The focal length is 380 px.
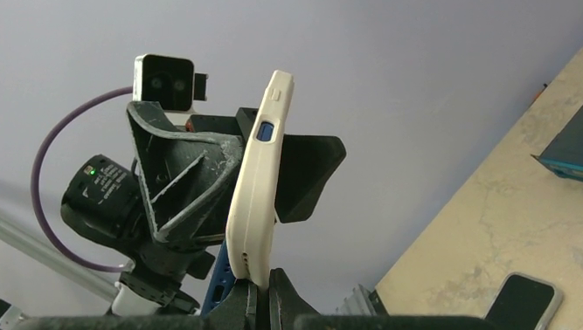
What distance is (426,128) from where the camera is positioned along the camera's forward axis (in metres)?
0.73

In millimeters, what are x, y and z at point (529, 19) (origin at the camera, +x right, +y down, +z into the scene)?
(418, -256, 700)

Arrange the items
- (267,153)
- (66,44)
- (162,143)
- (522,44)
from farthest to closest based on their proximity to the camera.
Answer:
(522,44) > (66,44) > (162,143) > (267,153)

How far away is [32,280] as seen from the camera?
37.26 inches

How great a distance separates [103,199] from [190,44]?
0.45m

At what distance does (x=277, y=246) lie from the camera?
30.59 inches

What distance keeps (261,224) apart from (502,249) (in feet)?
1.85

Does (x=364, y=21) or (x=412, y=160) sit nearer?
(x=364, y=21)

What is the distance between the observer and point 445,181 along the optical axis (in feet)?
2.50

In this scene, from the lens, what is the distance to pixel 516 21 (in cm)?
69.9

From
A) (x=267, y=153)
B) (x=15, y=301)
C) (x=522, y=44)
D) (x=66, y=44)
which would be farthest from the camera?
(x=15, y=301)

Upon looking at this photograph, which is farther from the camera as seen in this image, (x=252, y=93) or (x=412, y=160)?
(x=412, y=160)

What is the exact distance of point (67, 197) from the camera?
289 millimetres

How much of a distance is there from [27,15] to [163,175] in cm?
62.5

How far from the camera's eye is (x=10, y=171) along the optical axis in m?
0.70

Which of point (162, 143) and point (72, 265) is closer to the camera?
point (162, 143)

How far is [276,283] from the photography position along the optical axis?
11.2cm

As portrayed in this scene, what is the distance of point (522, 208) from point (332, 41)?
0.41 m

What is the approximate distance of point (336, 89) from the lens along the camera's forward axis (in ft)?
2.32

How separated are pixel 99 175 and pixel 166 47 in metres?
0.44

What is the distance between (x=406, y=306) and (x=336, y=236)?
190mm

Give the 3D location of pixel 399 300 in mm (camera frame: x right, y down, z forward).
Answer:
(194, 247, 688)

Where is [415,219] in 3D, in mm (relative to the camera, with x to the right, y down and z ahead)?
(249, 111, 776)
